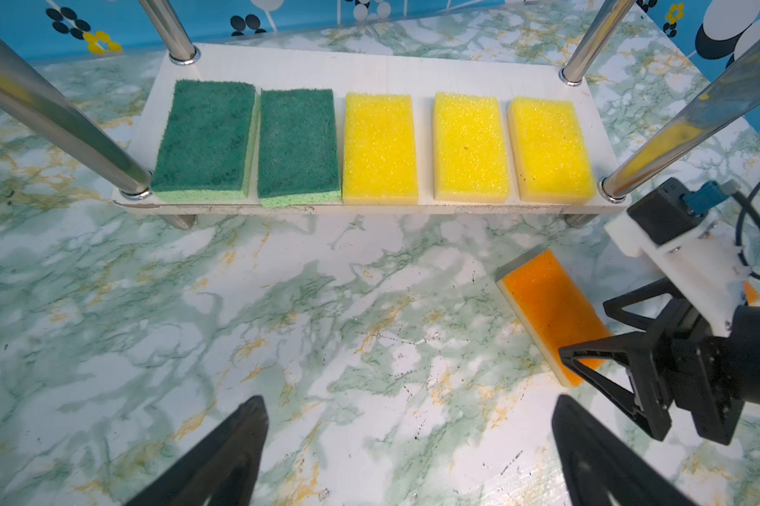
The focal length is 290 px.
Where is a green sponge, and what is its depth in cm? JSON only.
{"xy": [298, 138], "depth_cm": 27.2}
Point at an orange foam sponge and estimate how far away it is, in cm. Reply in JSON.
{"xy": [551, 305], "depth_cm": 30.4}
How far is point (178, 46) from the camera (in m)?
0.31
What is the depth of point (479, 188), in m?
0.27
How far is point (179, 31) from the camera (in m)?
0.30
